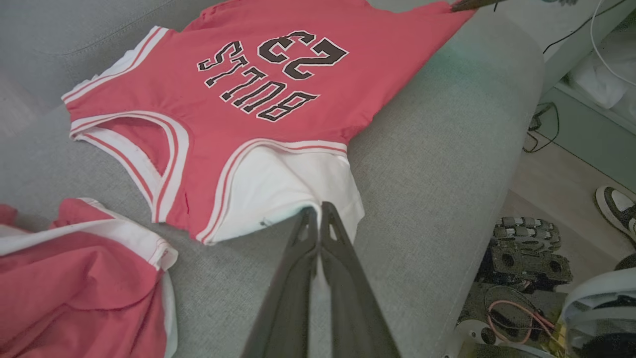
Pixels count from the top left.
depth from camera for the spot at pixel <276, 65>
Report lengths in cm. 29.4 cm
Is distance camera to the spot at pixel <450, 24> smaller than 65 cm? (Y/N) Y
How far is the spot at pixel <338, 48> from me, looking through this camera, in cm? 30.7 cm
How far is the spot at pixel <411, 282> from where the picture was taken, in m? 0.217 m
